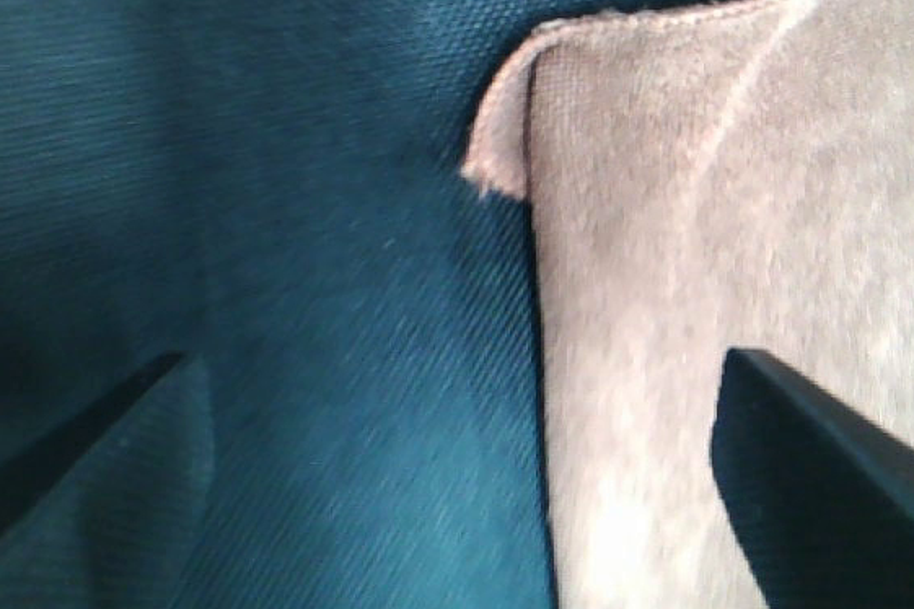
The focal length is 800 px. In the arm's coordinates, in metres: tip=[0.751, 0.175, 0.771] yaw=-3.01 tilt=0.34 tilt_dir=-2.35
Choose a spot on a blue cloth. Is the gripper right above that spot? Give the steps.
Blue cloth: pixel (222, 52)
Spot straight below the gripper: (414, 341)
Offset right in the image ≈ -0.033 m
Offset up in the image ≈ 0.052 m
Image right, in the arm's axes = (cos(yaw), sin(yaw)) = (cos(-3.01), sin(-3.01)) = (-0.991, -0.131)
Image up, in the arm's axes = (-sin(yaw), cos(yaw)) = (0.131, -0.991)
Move = offset right × image right + offset up × image up = -0.033 × (-0.991, -0.131) + 0.052 × (0.131, -0.991) = (0.040, -0.047) m
Target = tip + move = (0.751, 0.175) + (0.040, -0.047) = (0.791, 0.128) m
Length of the move = √(0.040² + (-0.047)²) = 0.062 m
Lined up (within 0.02 m)? 0.062 ≥ 0.02, so no
